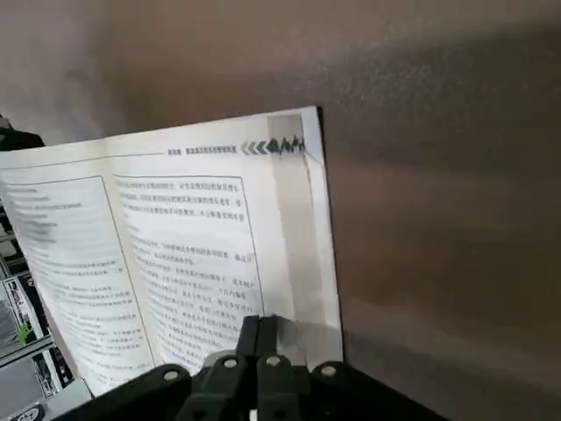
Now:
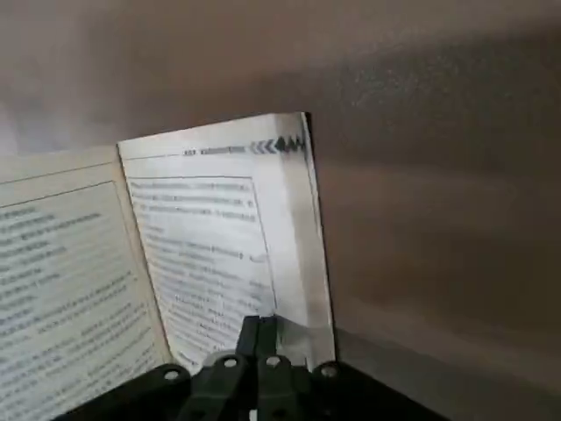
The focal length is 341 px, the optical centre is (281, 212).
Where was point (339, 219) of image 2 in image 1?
[344, 216]
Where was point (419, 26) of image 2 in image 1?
[430, 22]
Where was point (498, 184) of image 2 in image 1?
[507, 183]
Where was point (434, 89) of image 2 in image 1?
[444, 85]
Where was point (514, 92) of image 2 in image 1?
[526, 90]
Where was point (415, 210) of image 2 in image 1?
[421, 207]
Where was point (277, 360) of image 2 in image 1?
on the gripper
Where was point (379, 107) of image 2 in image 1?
[387, 103]
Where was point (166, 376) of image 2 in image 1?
on the gripper
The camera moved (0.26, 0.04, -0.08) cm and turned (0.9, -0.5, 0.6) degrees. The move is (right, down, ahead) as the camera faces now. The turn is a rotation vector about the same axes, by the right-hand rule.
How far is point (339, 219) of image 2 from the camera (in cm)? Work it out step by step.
Match in image 1: (344, 216)
Lens distortion: small
With the camera's turn undone = (344, 216) rotated by (-0.9, 0.5, -0.6) degrees = (347, 221)
Disparity in x = 347 - 339 = 8 px, too small to triangulate
Estimated depth ≈ 12.1 cm
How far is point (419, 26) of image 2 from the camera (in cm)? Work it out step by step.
Match in image 1: (430, 22)
Lens distortion: small
With the camera's turn undone = (430, 22) rotated by (-0.9, 0.5, -0.6) degrees = (430, 27)
Disparity in x = 430 - 419 = 11 px
Pixels from centre = 430 - 281 = 149 px
Depth = (focal length × move right - pixels from centre × move ahead) / disparity = (341 × 0.26 - 149 × (-0.08)) / 11 = (88.66 - (-11.92)) / 11 = 100.58 / 11 = 9.1 cm
